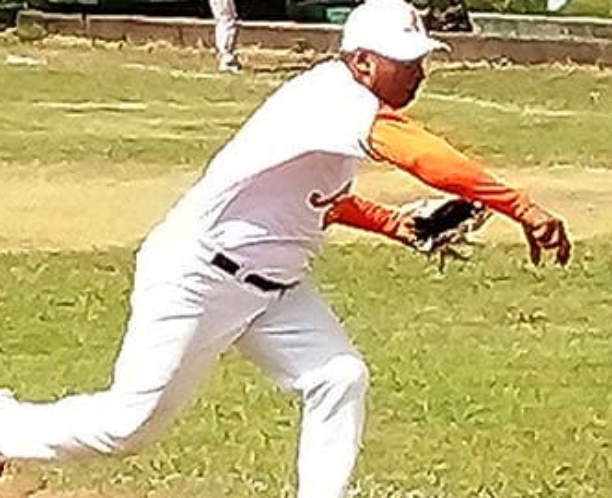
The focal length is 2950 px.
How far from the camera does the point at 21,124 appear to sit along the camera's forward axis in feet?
87.7

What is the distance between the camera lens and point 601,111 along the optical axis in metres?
28.4

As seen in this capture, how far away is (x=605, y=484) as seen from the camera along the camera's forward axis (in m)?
10.9

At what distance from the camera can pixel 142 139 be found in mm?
25193

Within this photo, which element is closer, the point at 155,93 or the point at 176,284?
the point at 176,284

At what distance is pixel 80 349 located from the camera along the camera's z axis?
45.9 feet

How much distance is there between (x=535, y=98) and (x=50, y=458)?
21393 millimetres

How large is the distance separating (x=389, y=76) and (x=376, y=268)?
872 centimetres

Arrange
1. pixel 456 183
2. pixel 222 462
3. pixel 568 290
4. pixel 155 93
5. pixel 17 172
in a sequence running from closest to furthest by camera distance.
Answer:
pixel 456 183, pixel 222 462, pixel 568 290, pixel 17 172, pixel 155 93

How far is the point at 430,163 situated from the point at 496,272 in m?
8.87

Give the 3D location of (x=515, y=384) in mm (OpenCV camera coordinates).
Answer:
(921, 596, 13015)

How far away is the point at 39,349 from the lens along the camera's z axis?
1398 centimetres

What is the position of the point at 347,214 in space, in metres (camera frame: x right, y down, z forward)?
(0.12, -0.10, 8.64)

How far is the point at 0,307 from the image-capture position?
1523cm

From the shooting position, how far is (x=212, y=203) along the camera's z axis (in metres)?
8.38

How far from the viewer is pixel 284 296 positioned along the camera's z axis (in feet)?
28.0

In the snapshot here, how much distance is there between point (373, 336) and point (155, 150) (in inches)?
389

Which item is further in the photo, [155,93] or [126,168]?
[155,93]

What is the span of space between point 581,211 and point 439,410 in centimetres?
748

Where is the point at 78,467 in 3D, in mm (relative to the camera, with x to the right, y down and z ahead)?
(-868, 833, 11245)

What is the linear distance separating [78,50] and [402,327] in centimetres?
2292

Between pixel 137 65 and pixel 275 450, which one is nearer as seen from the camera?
pixel 275 450

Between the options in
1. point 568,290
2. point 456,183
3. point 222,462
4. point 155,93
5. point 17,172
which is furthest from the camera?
point 155,93
